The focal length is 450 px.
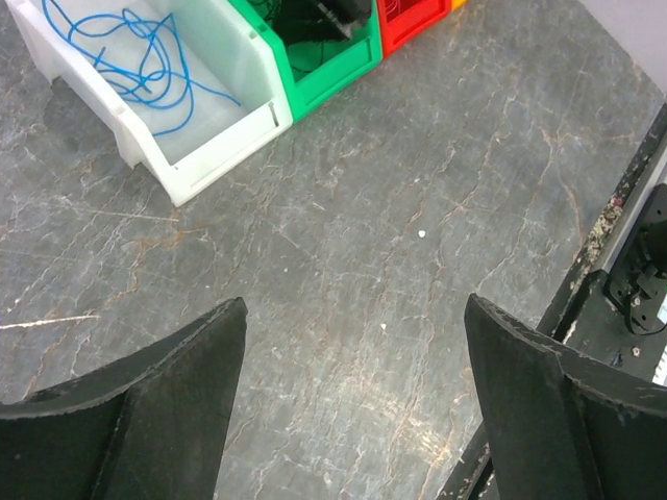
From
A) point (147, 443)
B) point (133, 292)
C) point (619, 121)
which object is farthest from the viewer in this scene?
point (619, 121)

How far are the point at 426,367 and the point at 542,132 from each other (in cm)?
31.7

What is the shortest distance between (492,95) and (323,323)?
1.092 ft

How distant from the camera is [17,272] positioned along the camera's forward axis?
1.042 ft

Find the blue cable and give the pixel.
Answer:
[137,52]

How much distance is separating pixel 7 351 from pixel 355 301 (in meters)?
0.247

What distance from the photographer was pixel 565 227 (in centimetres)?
48.5

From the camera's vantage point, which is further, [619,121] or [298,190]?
[619,121]

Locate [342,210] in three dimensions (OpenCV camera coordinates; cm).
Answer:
(0.9, -3.5, 40.6)

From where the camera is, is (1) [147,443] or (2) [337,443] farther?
(2) [337,443]

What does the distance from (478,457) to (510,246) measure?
20.7 cm

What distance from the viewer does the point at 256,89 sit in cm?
35.8

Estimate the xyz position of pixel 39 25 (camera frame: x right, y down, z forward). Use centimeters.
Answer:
(-18.0, -13.8, 28.5)

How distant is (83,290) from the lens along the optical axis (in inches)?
12.88

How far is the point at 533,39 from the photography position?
554 mm

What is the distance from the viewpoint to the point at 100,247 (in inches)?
13.29

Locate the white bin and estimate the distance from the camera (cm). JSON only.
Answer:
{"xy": [225, 135], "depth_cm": 34.2}

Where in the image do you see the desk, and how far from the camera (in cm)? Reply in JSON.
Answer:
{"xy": [381, 208], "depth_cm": 41.9}

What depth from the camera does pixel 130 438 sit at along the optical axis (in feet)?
0.248

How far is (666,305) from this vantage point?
0.490 m
